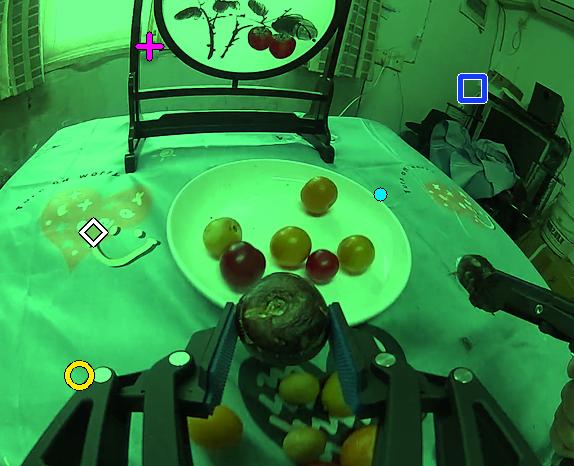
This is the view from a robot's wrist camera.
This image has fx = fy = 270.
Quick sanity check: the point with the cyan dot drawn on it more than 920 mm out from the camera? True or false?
False
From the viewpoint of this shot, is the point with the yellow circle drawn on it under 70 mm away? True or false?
False
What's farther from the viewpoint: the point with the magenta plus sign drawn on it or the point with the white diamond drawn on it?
point with the magenta plus sign drawn on it
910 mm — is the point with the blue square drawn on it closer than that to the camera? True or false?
False
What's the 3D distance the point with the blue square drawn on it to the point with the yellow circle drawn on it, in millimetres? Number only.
1937
